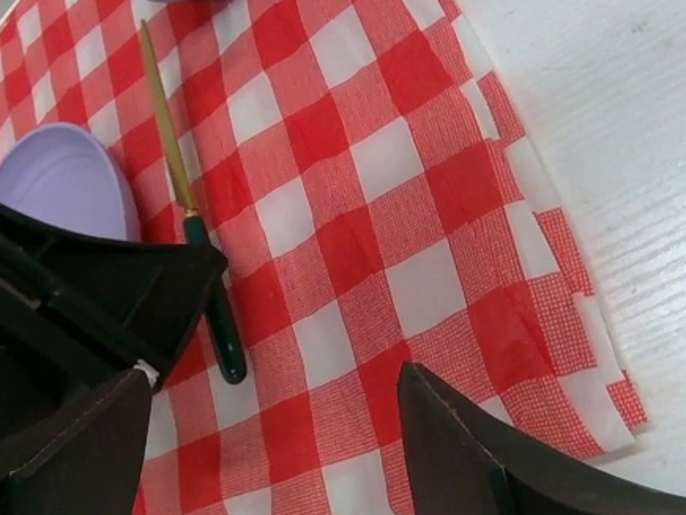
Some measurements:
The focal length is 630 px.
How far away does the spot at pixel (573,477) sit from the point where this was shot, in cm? Around 7.9 cm
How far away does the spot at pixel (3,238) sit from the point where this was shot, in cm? Around 19.9 cm
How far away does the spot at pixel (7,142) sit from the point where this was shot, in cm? Around 46.0 cm
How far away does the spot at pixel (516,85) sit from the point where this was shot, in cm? Around 25.1 cm
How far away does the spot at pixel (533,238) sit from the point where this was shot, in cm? Around 21.3 cm
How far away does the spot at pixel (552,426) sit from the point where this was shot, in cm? Around 19.6 cm
